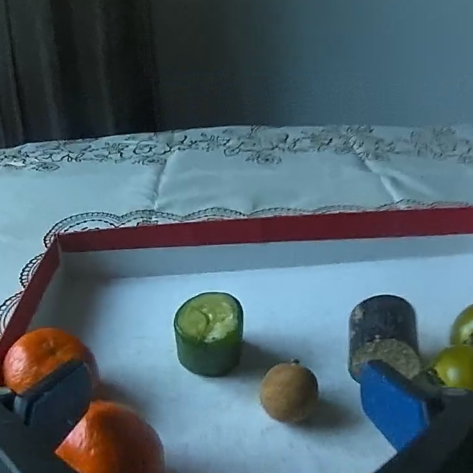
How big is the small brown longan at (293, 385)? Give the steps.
Physical size ≈ 2.6 cm
Edge pixels: (271, 418), (306, 367)
Size in the image = √((306 − 271)² + (418 − 367)²) = 62 px
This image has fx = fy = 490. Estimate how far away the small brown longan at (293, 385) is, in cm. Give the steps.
Distance from the camera = focal length × physical size / size in the image = 490 × 2.6 / 62 = 20.5 cm
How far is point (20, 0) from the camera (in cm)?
77.5
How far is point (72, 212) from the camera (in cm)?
39.9
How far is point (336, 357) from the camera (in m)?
0.235
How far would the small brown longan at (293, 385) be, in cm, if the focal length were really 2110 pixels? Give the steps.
Distance from the camera = focal length × physical size / size in the image = 2110 × 2.6 / 62 = 88.5 cm
